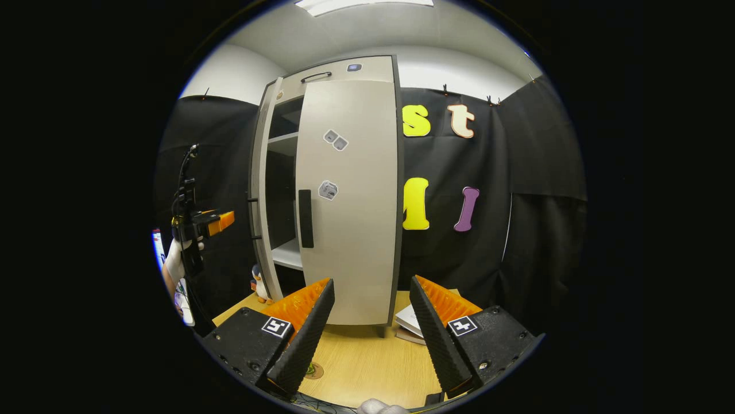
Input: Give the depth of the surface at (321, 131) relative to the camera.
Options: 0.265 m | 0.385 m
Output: 0.385 m
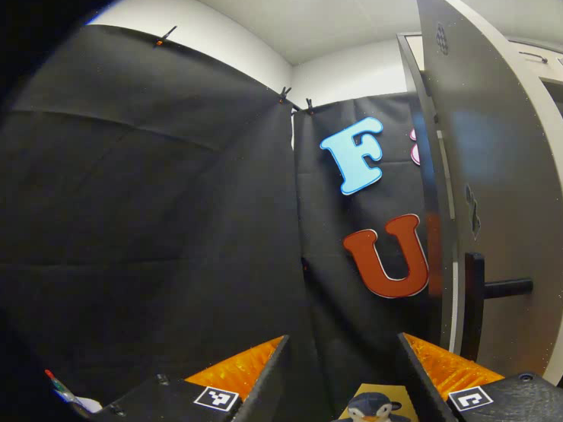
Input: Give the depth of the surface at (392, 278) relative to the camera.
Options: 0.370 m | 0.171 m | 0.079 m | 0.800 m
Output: 0.800 m
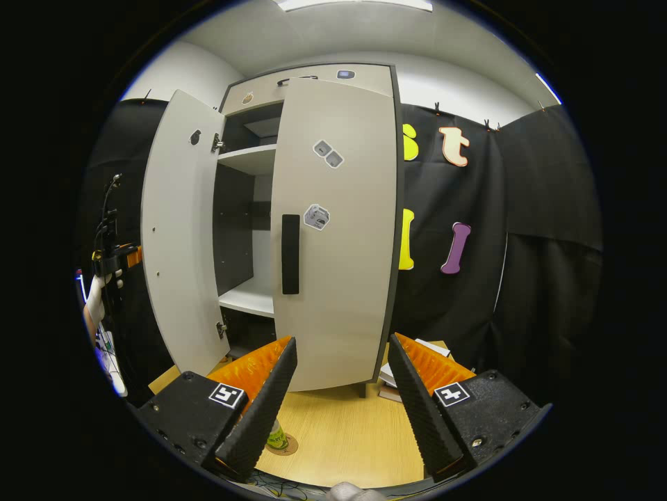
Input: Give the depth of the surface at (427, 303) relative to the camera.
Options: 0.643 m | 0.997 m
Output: 0.997 m
